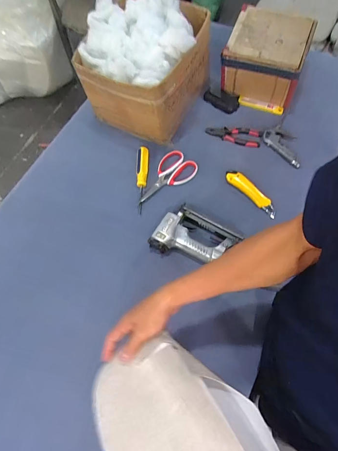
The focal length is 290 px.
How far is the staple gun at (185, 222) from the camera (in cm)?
69.9
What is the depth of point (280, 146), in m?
0.789
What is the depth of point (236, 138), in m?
0.816
